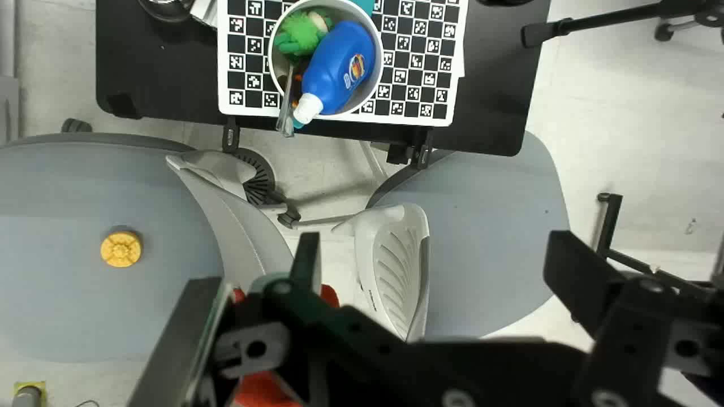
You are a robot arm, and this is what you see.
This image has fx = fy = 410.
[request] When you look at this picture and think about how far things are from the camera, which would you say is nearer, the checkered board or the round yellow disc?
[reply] The checkered board, it seems.
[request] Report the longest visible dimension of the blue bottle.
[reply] Estimated 124 mm.
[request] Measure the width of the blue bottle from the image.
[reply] roughly 54 mm
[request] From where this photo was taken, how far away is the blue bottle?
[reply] Estimated at 426 mm.
